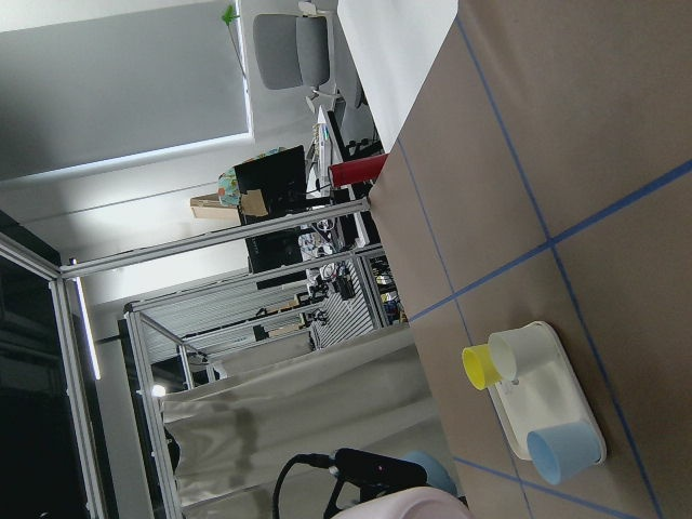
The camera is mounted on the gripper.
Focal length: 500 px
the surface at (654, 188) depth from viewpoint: 525 mm
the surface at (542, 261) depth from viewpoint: 754 mm
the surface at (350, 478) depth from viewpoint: 483 mm
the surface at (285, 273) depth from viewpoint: 2116 mm
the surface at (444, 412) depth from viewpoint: 1370 mm
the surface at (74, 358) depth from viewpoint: 1292 mm
